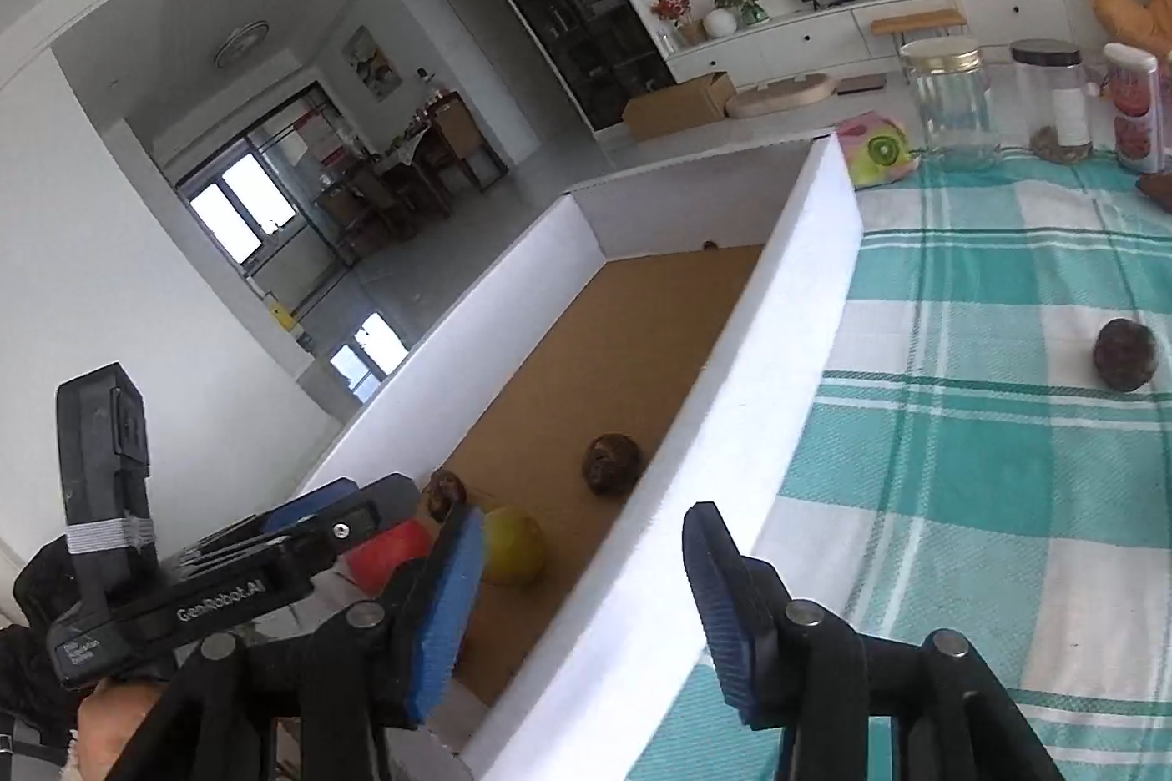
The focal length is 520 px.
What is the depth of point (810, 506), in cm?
25.2
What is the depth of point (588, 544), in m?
0.30
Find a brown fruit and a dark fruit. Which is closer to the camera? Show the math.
Brown fruit: pixel (445, 489), depth ≈ 37.4 cm
Dark fruit: pixel (612, 463), depth ≈ 31.6 cm
Compare the depths: 31.6 < 37.4
Closer to the camera: dark fruit
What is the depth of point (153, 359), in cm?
135.0
